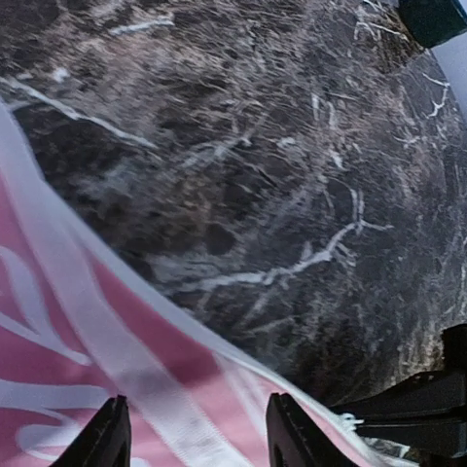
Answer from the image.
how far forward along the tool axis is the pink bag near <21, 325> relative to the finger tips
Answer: 0.028 m ahead.
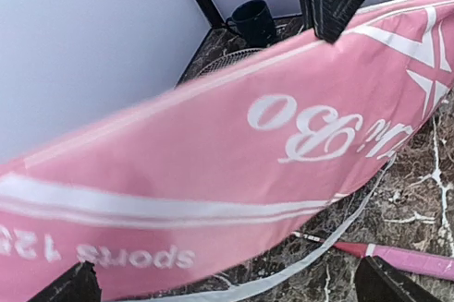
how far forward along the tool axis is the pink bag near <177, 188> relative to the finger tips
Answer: 0.079 m ahead.
